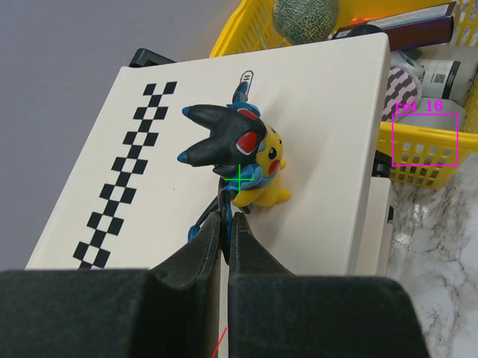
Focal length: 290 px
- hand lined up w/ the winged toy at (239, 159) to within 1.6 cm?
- no
